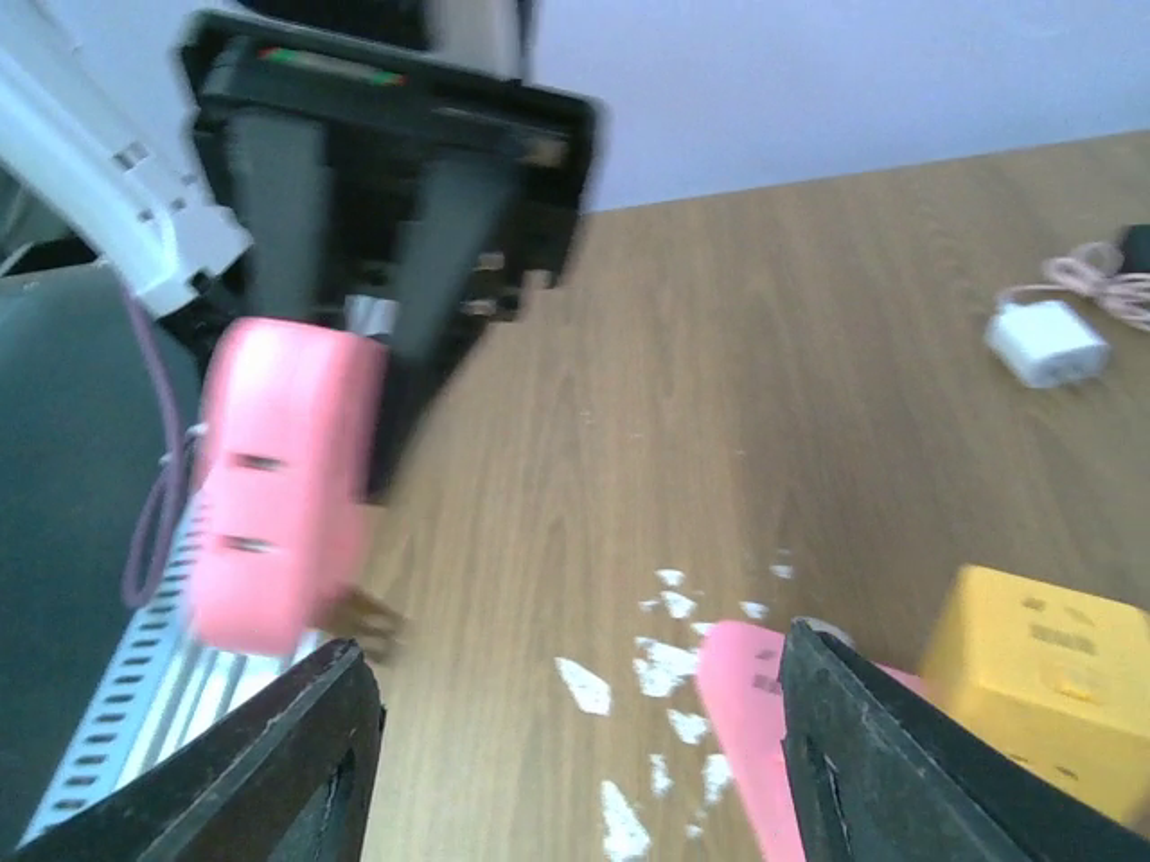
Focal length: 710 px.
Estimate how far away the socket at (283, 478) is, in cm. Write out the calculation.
True size ≈ 5.3 cm
Edge pixels: (263, 654), (302, 324)
Size in pixels = sqrt((302 - 263)^2 + (654 - 324)^2) = 332 px
Distance from the camera = focal length * true size / size in pixels = 710 * 5.3 / 332 = 11.3 cm
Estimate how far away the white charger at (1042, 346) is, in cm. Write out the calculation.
True size ≈ 4.8 cm
Edge pixels: (1016, 373), (1075, 313)
Size in pixels = sqrt((1075 - 1016)^2 + (373 - 313)^2) = 84 px
Distance from the camera = focal length * true size / size in pixels = 710 * 4.8 / 84 = 40.6 cm
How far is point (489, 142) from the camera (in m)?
0.162
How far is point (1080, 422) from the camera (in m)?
0.391
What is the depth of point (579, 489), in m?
0.430
